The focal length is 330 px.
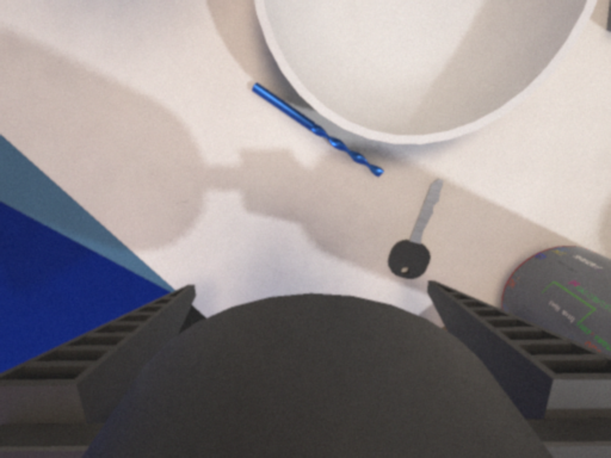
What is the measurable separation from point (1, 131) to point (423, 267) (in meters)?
0.212

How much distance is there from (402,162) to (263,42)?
0.263 ft

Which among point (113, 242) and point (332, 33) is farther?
point (113, 242)

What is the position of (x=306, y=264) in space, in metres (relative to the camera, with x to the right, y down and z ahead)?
(0.000, 0.018, 0.168)

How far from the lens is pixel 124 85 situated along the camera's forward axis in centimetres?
14.5

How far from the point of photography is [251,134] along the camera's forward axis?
0.490ft

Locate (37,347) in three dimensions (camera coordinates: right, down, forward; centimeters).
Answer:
(-37.0, 16.4, 45.1)

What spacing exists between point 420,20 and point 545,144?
78mm

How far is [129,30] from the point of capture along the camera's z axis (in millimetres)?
138

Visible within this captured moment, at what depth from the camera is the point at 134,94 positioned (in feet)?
0.480

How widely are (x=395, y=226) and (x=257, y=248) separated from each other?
0.230ft

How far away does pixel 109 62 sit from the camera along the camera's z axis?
0.143 meters

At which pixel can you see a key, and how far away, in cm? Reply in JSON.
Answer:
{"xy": [413, 247], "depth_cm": 15.9}

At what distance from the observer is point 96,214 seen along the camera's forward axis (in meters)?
0.165

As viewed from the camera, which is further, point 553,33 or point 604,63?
point 604,63

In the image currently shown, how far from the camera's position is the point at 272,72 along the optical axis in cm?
14.1

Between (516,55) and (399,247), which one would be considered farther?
(399,247)

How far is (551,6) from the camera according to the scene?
11.2cm
